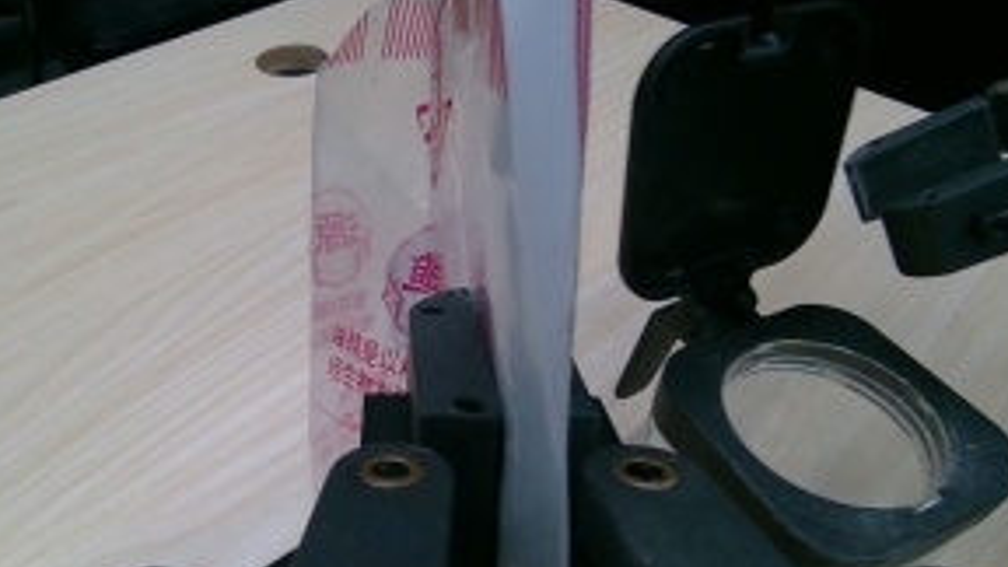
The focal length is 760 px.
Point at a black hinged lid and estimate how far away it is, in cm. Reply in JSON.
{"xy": [747, 92], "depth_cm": 19.3}
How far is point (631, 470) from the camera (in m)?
0.077
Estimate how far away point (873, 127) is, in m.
0.467
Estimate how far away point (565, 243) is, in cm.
7.1
